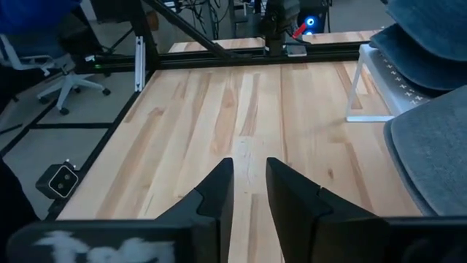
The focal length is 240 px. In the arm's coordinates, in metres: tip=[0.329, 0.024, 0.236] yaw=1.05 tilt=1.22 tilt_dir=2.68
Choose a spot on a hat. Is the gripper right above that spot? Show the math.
Hat: pixel (432, 19)
Going straight down, the gripper lands: below the image
Gap right in the image ~ 0.194 m
Gap up in the image ~ 0.188 m
Image right, in the arm's axes = (cos(yaw), sin(yaw)) = (cos(1.05), sin(1.05)) = (0.498, 0.867)
Image up, in the arm's axes = (-sin(yaw), cos(yaw)) = (-0.867, 0.498)
Move = gap right * image right + gap up * image up = 0.194 * (0.498, 0.867) + 0.188 * (-0.867, 0.498) = (-0.066, 0.262) m
Target = tip + move = (0.329, 0.024) + (-0.066, 0.262) = (0.263, 0.286) m
Length of the move = sqrt((-0.066)**2 + 0.262**2) = 0.270 m
Lined up (within 0.02 m)? 0.270 >= 0.02, so no
